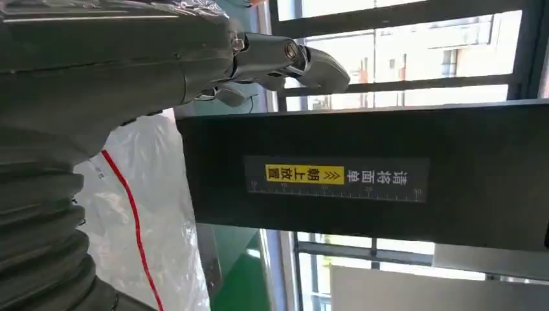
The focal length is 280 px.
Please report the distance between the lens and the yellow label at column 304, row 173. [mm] Around 277 millimetres.
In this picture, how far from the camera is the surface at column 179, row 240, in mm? Around 318 millimetres.
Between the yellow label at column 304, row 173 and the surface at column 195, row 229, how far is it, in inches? Around 6.5 inches.
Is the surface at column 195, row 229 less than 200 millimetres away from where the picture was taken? No.
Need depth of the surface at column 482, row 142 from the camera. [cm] Around 22.1 centimetres.
